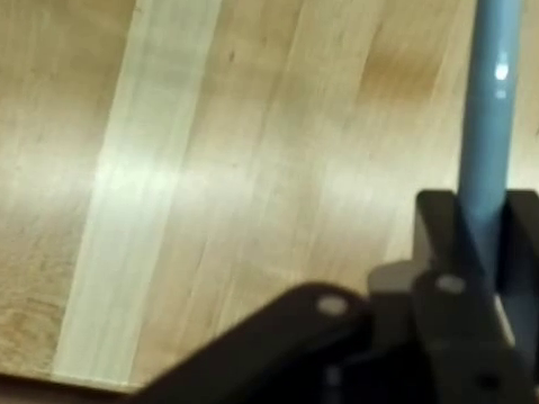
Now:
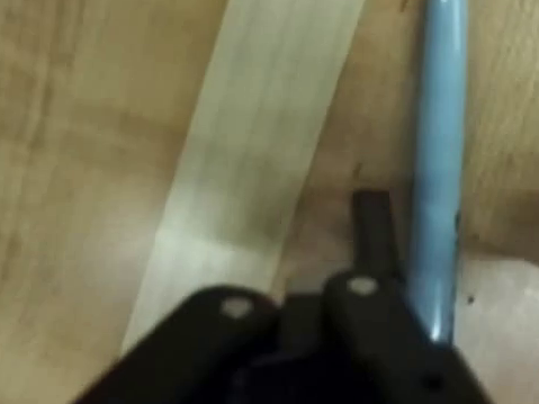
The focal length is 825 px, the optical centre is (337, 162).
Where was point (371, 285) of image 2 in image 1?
on the gripper
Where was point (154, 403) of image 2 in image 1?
on the gripper
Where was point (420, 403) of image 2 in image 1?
on the gripper
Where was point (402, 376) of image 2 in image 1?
on the gripper
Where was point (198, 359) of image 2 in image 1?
on the gripper
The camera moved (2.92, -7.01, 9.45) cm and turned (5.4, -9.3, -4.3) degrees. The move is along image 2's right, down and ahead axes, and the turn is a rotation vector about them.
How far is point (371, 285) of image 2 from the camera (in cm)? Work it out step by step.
Match in image 1: it moves with the camera, so can't triangulate
Estimated depth ≈ 12.6 cm
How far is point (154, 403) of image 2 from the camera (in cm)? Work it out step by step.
Match in image 1: it moves with the camera, so can't triangulate
Estimated depth ≈ 9.7 cm
